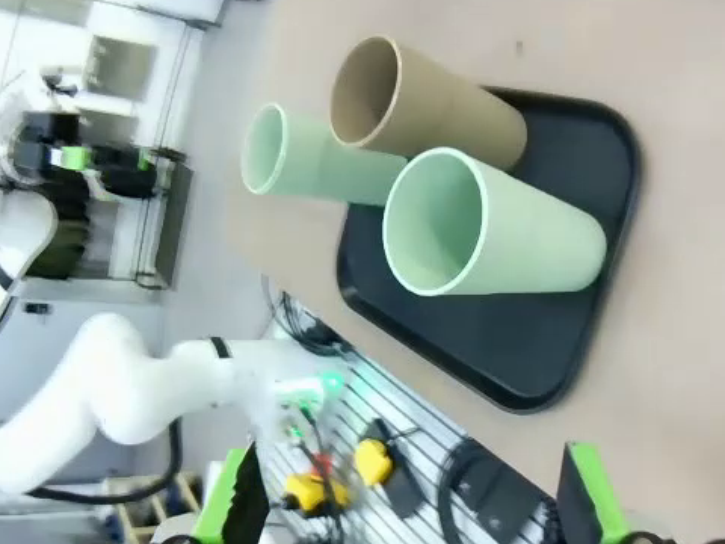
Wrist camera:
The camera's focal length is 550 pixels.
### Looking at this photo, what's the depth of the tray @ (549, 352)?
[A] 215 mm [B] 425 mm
B

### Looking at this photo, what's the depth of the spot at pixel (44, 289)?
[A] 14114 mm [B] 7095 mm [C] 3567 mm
C

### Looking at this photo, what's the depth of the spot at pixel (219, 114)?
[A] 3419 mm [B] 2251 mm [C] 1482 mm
A

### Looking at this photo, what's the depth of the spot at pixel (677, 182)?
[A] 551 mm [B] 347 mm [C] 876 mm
B

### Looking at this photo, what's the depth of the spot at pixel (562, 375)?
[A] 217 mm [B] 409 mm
B

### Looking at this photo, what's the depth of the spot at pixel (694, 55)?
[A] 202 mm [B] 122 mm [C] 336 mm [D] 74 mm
C

